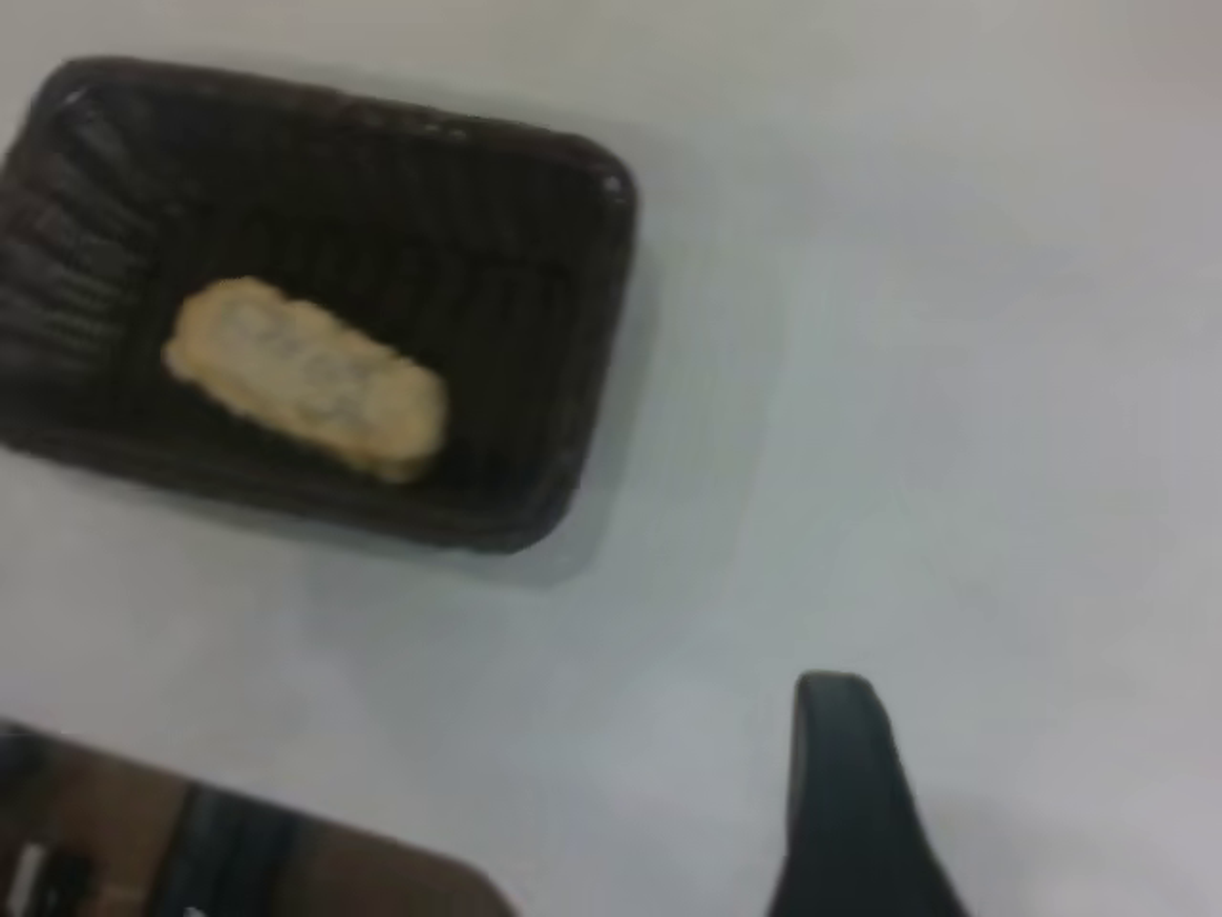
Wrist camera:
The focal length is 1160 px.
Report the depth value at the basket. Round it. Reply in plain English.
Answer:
Maybe 61 cm.
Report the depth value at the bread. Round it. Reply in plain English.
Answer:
Maybe 57 cm.
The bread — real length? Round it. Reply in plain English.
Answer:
Probably 15 cm.
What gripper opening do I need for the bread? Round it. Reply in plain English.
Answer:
Around 6 cm, I'd say.
